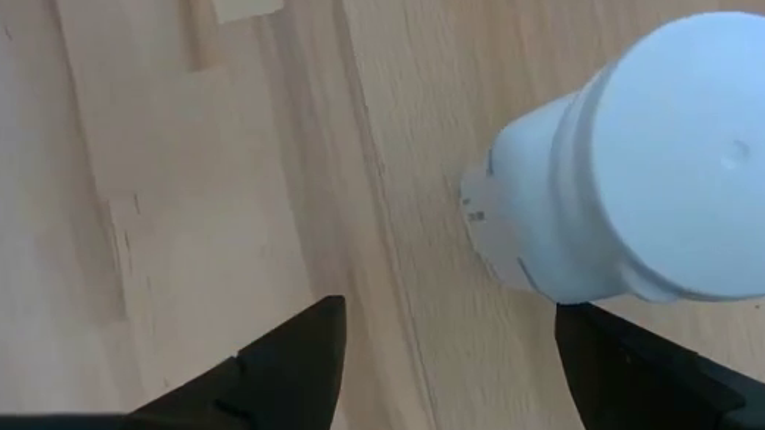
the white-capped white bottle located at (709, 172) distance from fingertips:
6.0 cm
